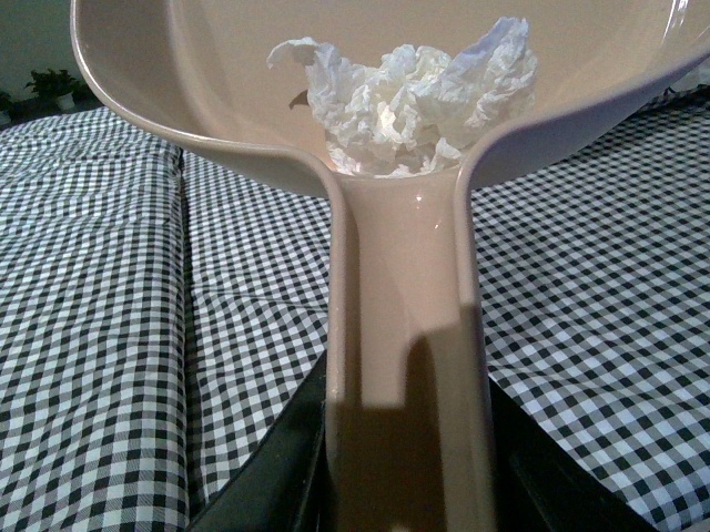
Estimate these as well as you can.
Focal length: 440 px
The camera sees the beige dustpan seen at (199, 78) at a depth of 18.6 centimeters.
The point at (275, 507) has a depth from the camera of 6.1 centimeters.
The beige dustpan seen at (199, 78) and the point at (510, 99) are 12.7 centimeters apart.
